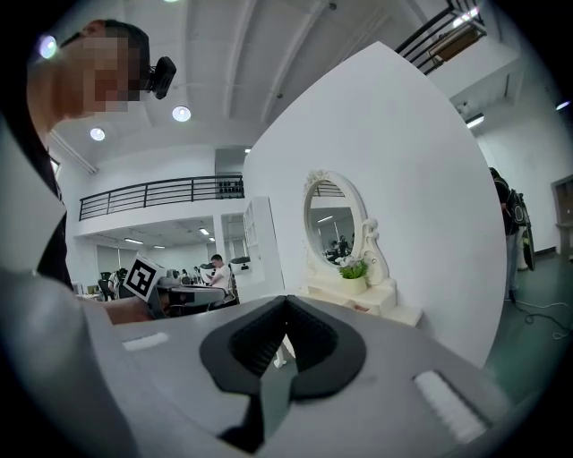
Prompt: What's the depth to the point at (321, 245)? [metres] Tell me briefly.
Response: Maybe 1.013 meters.

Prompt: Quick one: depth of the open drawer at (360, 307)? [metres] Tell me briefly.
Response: About 0.522 meters.

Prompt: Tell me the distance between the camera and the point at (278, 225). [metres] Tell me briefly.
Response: The camera is 1.734 meters from the point at (278, 225).

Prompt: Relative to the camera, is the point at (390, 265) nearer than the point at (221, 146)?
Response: yes

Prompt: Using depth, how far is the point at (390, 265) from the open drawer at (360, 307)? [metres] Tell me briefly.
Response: My estimate is 0.242 meters.

